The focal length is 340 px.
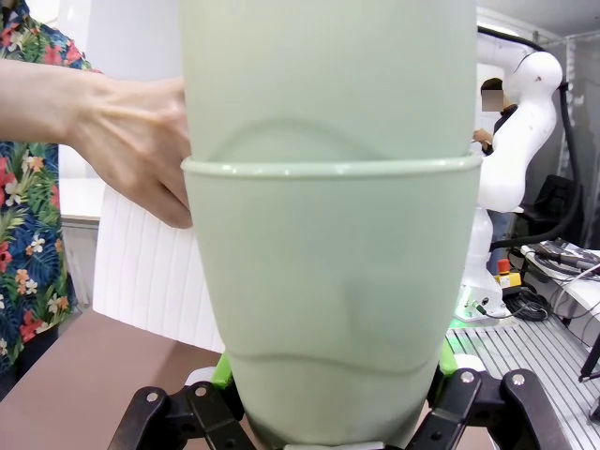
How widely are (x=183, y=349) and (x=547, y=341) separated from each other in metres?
0.835

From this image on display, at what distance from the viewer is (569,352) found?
0.619 metres

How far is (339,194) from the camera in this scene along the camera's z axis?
2.32 inches

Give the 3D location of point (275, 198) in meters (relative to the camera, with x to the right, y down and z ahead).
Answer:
(-0.005, -0.006, 0.061)

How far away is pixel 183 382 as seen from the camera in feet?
1.252

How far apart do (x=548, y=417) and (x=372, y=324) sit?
2.34 inches

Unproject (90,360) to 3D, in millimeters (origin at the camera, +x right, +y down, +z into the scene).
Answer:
(-298, 180, 387)

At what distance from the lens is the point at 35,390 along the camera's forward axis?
0.306 metres

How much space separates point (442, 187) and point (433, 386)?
0.240 feet

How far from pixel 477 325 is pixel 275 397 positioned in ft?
2.719

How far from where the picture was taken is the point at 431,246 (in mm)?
66

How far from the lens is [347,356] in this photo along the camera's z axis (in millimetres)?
74

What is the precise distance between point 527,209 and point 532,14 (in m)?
2.242

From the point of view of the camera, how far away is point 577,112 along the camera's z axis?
8.012 feet

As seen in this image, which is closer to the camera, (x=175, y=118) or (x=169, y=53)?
(x=175, y=118)

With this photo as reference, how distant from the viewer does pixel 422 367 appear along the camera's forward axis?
8.2cm

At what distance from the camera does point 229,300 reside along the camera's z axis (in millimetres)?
76

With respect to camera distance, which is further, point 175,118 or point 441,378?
point 175,118

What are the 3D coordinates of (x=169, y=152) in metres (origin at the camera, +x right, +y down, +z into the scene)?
(-0.077, -0.046, 0.182)

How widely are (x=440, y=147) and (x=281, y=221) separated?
0.033m

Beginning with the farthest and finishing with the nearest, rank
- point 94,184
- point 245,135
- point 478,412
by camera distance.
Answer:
1. point 94,184
2. point 478,412
3. point 245,135

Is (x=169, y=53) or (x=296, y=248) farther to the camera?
(x=169, y=53)

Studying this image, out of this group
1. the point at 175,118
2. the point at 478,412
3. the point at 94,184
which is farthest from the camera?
the point at 94,184
